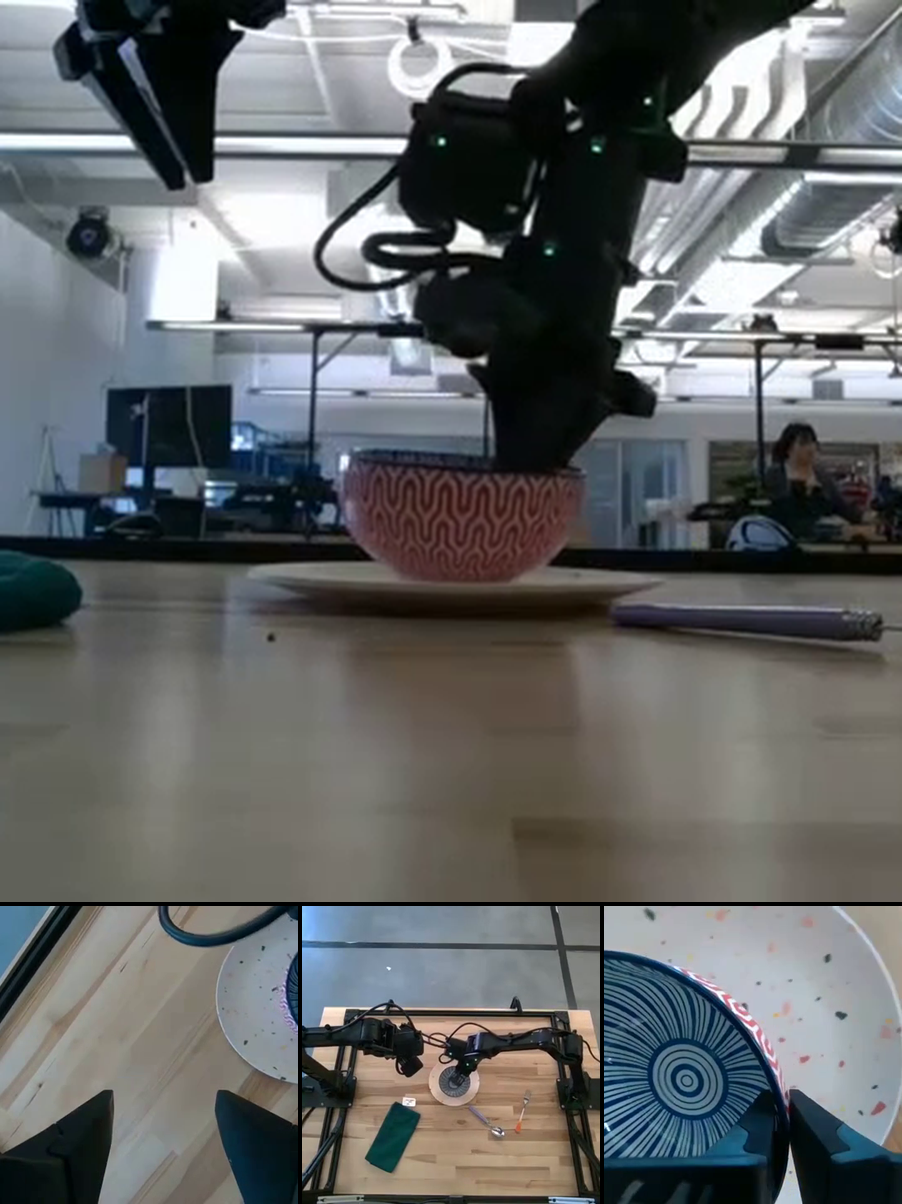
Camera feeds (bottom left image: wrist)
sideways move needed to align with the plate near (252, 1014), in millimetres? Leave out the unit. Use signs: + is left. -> -115
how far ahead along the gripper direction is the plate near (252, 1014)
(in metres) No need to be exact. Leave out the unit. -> 0.22
